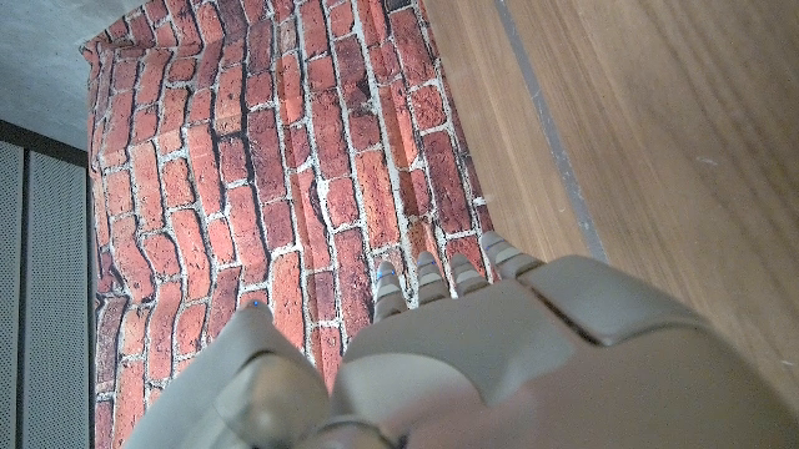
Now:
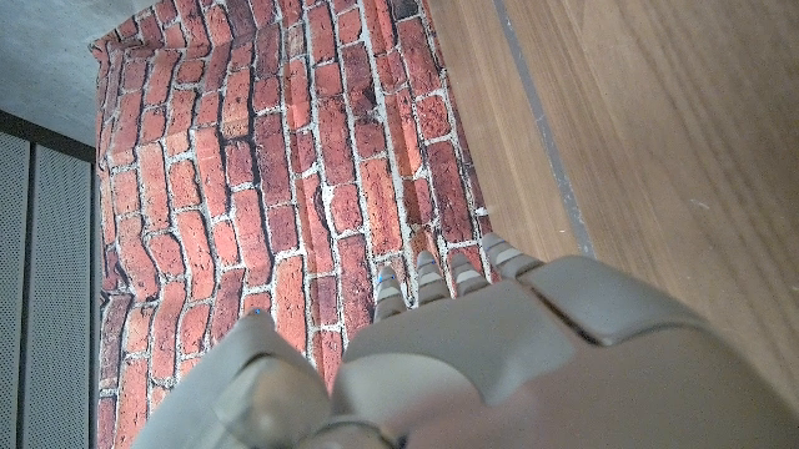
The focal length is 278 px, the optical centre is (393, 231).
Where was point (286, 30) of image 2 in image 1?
[278, 25]
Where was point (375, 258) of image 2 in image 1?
[372, 252]
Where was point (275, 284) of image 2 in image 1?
[271, 281]
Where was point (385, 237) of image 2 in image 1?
[381, 230]
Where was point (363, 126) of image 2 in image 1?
[358, 118]
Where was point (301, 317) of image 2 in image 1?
[299, 313]
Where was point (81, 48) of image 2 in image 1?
[72, 50]
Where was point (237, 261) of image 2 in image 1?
[233, 259]
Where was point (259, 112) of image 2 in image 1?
[251, 108]
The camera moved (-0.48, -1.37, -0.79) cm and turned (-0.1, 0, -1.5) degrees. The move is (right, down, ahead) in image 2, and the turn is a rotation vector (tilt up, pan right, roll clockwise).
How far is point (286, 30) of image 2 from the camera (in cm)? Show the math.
In image 1: (278, 25)
Lens distortion: small, but non-square pixels can throw off triangulation
Depth ≈ 69.8 cm
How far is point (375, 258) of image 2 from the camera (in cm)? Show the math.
In image 1: (372, 252)
Lens distortion: small
With the camera's turn undone = (372, 252) rotated by (0.1, 0, 1.5) degrees = (371, 251)
Shift in y = 251 − 258 = -7 px, too small to triangulate
Depth ≈ 51.6 cm
